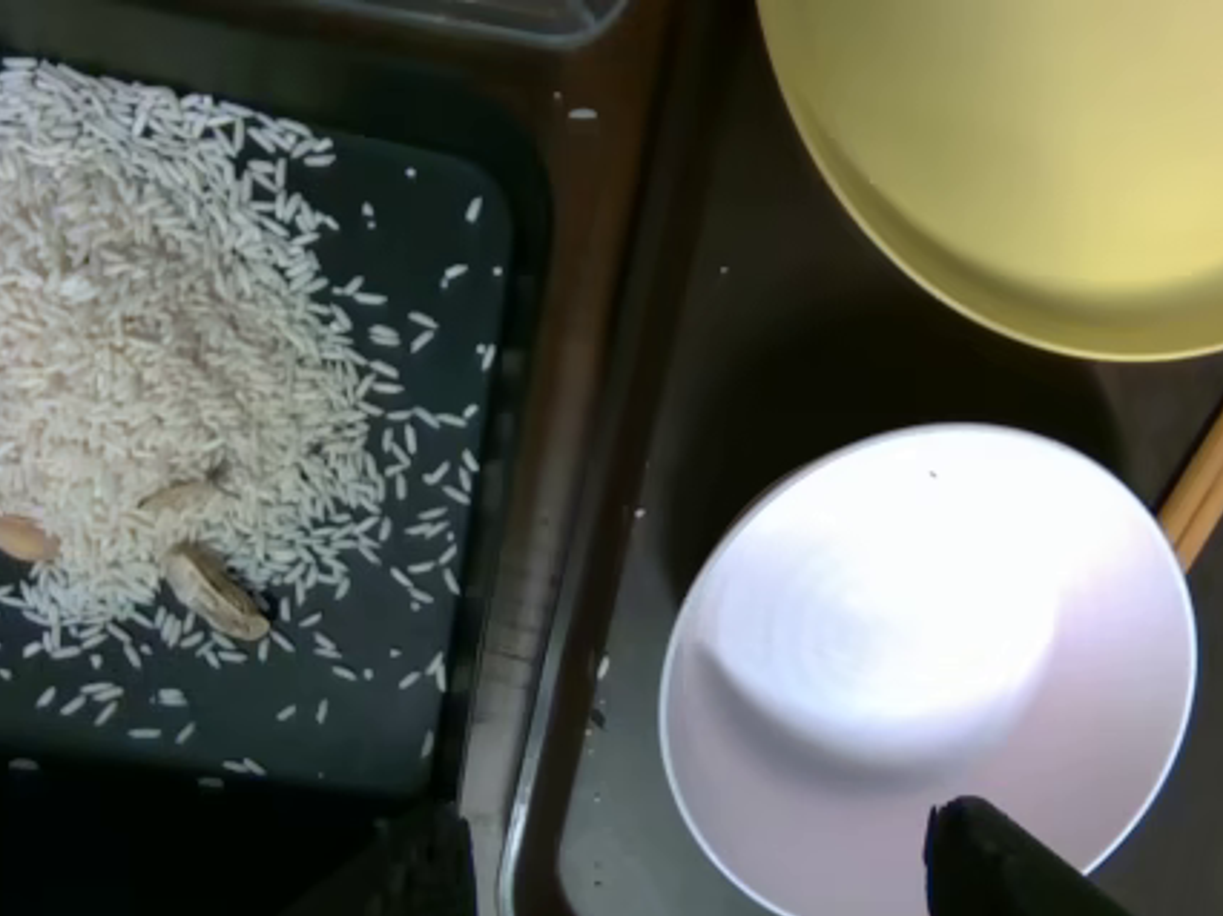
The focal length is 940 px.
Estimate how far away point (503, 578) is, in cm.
23.0
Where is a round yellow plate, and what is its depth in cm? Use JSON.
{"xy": [1135, 170], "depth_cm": 22.5}
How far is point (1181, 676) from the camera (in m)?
0.205
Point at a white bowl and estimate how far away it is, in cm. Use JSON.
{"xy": [931, 650], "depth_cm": 24.5}
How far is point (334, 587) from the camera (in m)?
0.223
